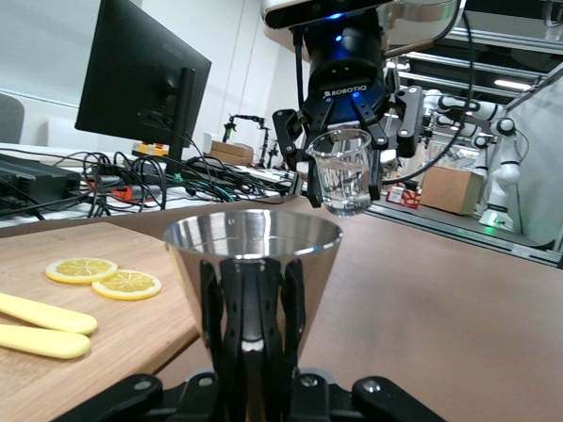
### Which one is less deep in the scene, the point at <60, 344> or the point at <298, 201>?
the point at <60, 344>

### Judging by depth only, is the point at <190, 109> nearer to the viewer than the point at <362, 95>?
no

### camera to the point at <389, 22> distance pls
335 mm

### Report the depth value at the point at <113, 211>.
657 mm

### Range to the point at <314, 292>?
97 mm

